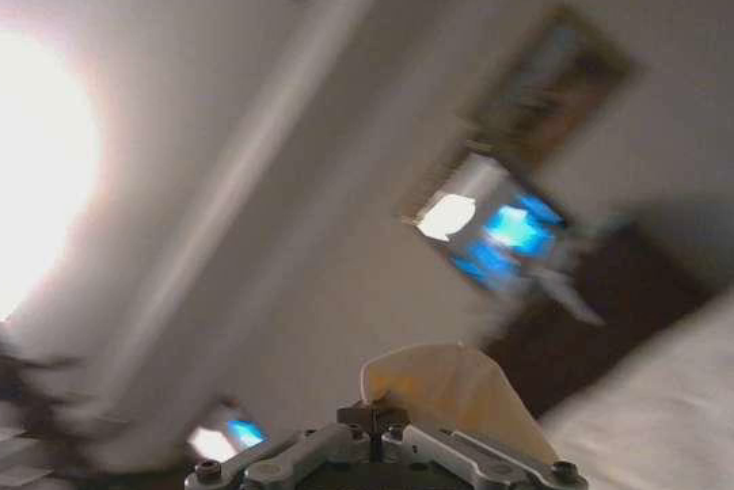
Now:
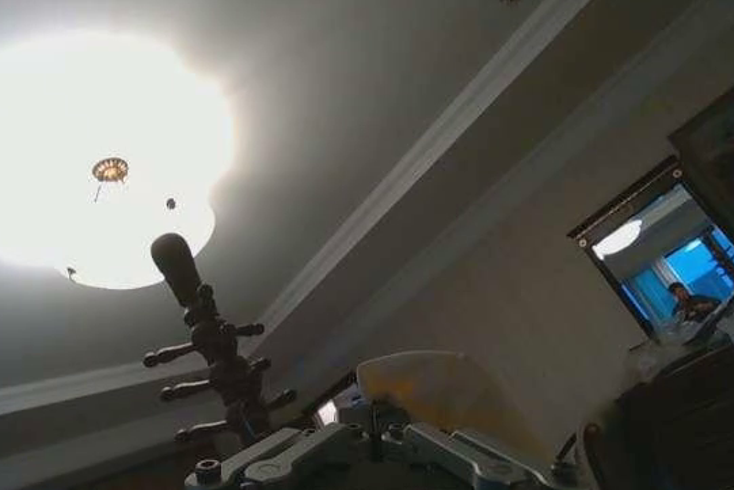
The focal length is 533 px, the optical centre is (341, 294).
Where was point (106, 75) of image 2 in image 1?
out of view
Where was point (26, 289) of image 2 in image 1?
out of view
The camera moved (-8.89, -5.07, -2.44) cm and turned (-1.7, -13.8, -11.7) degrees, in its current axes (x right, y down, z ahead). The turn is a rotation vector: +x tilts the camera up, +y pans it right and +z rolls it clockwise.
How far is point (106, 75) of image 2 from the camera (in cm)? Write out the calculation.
Match in image 1: out of view, so can't triangulate
Depth by eye: about 171.2 cm
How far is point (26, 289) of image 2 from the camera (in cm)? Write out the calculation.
Match in image 1: out of view, so can't triangulate
Depth by eye: about 247.5 cm
